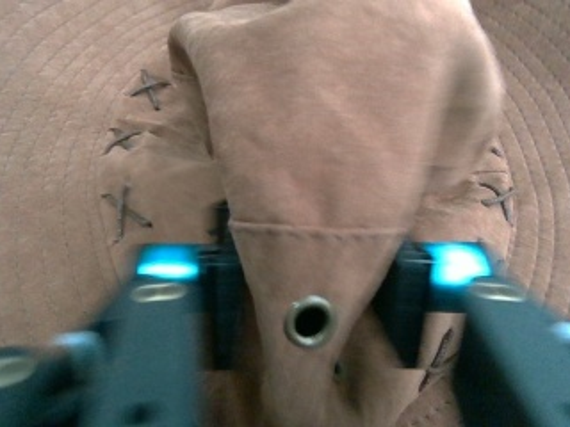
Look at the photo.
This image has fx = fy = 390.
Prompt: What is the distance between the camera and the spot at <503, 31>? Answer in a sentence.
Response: It's about 20.7cm away.

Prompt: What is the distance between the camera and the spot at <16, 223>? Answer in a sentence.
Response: It's about 14.9cm away.

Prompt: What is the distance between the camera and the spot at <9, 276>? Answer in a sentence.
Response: It's about 13.7cm away.

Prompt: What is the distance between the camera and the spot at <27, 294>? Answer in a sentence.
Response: It's about 13.5cm away.

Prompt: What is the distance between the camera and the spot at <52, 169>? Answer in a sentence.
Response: It's about 16.4cm away.

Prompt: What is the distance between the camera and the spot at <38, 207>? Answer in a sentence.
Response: It's about 15.4cm away.

